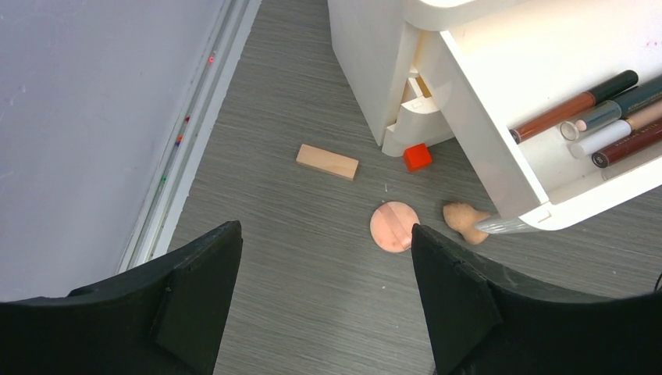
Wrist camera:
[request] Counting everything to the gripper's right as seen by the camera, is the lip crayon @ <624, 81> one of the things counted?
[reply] Yes.
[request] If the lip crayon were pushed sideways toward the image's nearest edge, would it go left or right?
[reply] Right.
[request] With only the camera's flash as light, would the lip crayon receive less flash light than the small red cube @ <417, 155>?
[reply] No.
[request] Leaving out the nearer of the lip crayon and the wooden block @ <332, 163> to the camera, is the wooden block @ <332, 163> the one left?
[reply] Yes.
